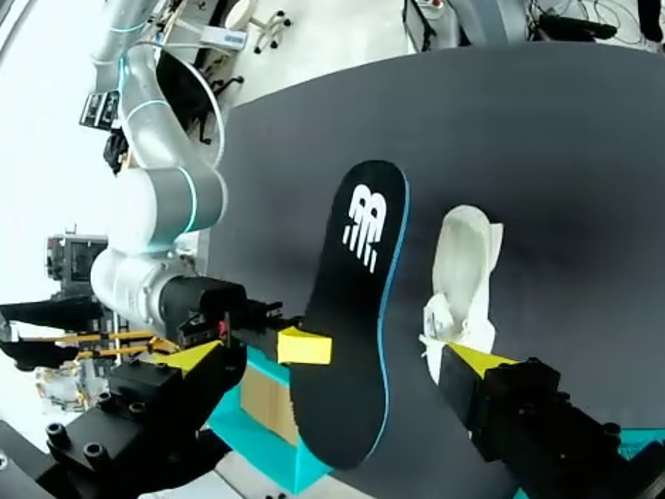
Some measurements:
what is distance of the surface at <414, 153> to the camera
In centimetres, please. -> 51.0 cm
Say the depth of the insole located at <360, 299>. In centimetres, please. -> 20.7 cm
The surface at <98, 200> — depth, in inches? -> 85.1 in
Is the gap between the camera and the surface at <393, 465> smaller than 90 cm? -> Yes
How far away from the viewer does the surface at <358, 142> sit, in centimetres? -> 58.6 cm
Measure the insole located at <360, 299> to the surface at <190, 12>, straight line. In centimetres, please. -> 355.1 cm
